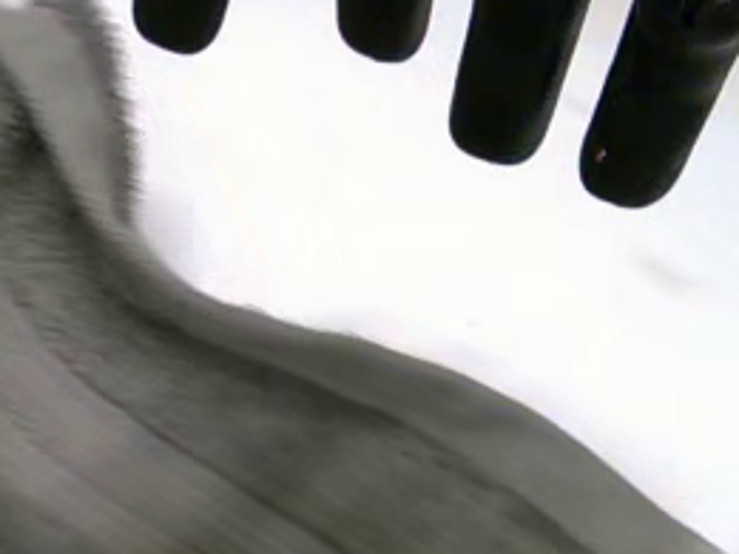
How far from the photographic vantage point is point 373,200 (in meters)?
0.374

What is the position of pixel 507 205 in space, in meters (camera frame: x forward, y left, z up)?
(0.395, -0.045, 0.023)

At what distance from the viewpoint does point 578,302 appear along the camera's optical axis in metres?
0.368

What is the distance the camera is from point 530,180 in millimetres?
414

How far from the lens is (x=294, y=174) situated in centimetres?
37.2

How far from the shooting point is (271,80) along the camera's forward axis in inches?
16.31

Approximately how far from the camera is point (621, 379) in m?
0.353

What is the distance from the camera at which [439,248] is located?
1.192 ft

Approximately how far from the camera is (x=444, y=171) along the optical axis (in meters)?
0.401

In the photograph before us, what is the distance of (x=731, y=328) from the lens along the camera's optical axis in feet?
1.267

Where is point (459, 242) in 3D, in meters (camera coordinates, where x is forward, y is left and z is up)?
(0.369, -0.027, 0.010)
